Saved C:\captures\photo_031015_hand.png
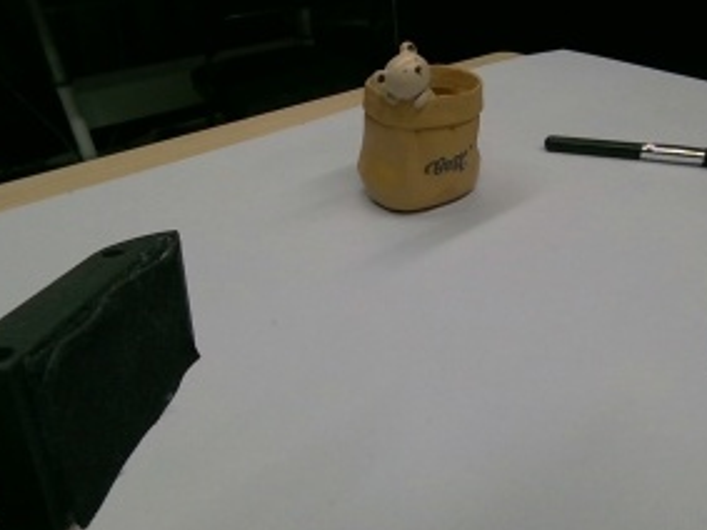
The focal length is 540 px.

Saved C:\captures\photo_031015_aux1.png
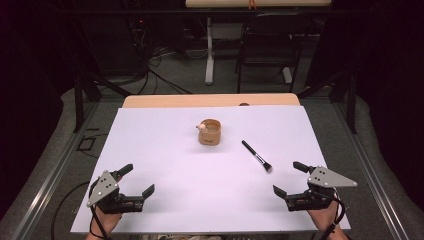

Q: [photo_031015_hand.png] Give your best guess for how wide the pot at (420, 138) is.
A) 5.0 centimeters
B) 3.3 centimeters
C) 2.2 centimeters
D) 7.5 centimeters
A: D)
